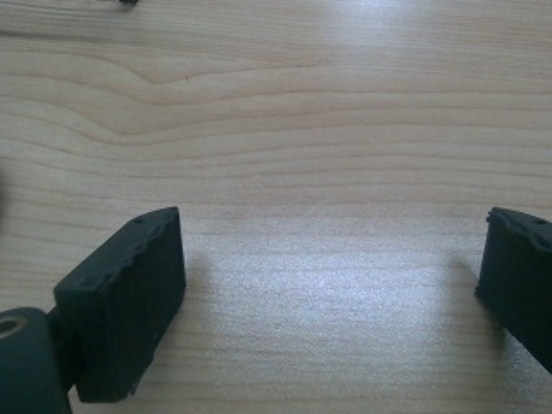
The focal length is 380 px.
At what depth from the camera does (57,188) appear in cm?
12.4

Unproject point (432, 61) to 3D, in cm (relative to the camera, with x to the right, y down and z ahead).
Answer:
(6.2, -5.8, 14.4)

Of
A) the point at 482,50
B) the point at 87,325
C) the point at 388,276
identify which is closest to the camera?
the point at 87,325

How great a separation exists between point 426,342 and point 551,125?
0.092m

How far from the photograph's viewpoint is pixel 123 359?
0.067m

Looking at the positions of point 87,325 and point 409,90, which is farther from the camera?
point 409,90

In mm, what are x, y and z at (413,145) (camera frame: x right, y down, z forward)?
(47, -21, 125)

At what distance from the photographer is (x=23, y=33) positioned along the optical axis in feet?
0.531

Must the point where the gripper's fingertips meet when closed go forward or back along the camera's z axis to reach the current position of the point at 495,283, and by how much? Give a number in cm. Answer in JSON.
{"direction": "back", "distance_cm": 3.1}

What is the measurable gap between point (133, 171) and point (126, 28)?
0.244ft

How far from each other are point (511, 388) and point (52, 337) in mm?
100

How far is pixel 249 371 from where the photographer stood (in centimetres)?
9.5

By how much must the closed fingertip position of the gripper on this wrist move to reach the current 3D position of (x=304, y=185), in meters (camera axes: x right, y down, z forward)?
(-0.007, -0.013, 0.008)

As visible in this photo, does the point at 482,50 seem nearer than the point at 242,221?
No

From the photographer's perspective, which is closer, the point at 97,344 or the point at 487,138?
the point at 97,344

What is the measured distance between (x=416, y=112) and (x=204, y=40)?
9.0 cm

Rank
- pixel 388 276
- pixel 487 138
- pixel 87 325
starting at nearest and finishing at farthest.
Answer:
pixel 87 325, pixel 388 276, pixel 487 138

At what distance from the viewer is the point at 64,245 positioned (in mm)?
114

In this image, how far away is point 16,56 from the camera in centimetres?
15.5

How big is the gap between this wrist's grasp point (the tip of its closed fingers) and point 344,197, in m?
0.012

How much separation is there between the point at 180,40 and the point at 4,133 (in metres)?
0.073

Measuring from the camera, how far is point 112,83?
0.478 ft

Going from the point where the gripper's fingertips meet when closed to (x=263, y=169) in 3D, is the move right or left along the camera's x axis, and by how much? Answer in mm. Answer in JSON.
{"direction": "left", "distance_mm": 20}

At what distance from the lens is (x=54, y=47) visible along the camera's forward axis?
0.157 meters

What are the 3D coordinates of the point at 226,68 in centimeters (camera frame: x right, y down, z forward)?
(-1.9, -5.4, 14.7)

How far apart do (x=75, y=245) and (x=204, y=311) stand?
0.044 meters

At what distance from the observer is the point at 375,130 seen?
12.9cm
